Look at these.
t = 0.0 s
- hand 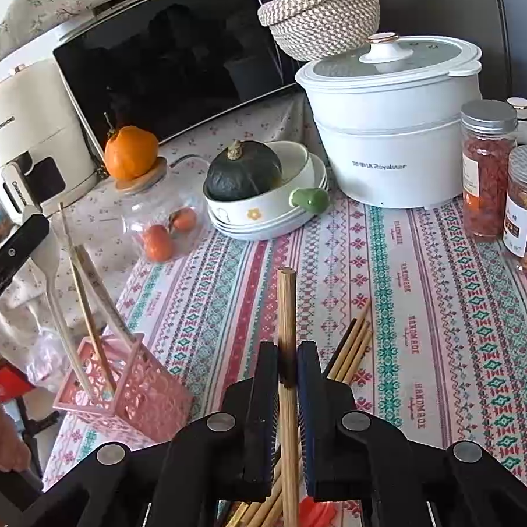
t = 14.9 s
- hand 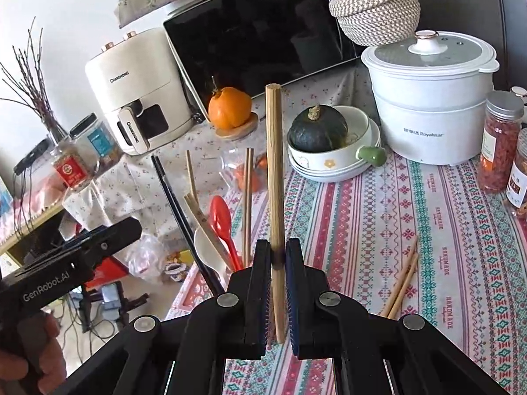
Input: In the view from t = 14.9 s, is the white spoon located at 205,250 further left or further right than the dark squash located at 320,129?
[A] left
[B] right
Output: A
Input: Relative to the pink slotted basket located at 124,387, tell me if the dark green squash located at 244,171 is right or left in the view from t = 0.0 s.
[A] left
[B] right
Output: B
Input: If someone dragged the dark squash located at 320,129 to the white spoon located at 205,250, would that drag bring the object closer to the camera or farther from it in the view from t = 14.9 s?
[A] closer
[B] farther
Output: A
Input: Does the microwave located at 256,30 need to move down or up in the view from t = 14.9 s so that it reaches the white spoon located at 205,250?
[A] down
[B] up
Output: A
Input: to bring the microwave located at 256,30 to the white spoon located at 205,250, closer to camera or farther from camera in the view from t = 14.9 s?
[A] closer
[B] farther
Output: A
